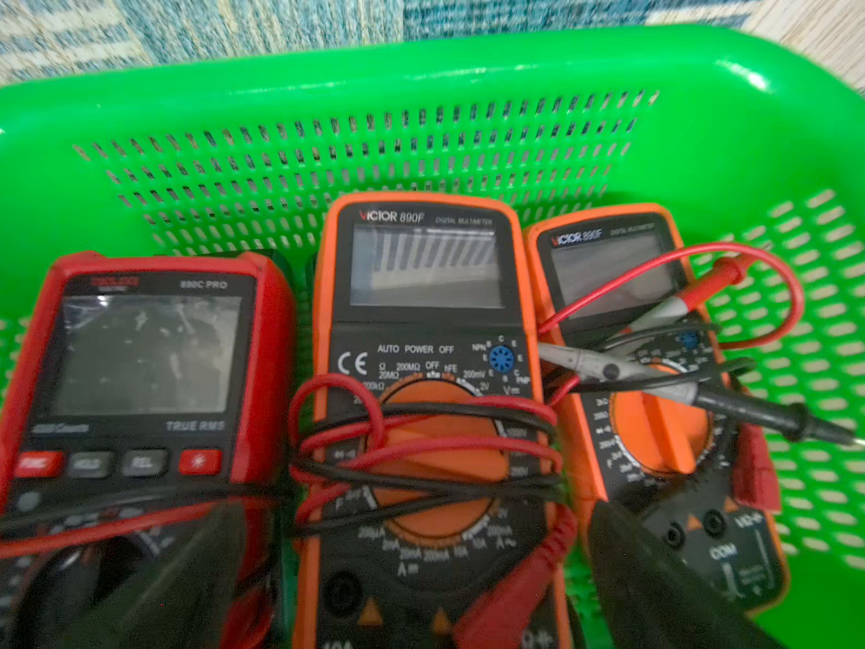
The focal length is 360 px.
- In this picture, the dark multimeter at pixel x=152, y=382 is left of the gripper or right?
= left
- Which way should you move, and how far in each direction, so you point directly at the orange-cased multimeter at pixel x=422, y=307 (cm)? Digits only. Use signs: + is right and up.
= 0.1, 3.5
- Find how much the dark multimeter at pixel x=152, y=382 is above or below the end effector axis, per the wrist camera. Give it in cm. Digits only. Count up as positive.
= 2.2
- Would the dark multimeter at pixel x=152, y=382 remain out ahead of the end effector after it moves 4 centimetres forward? Return a boolean.
= false
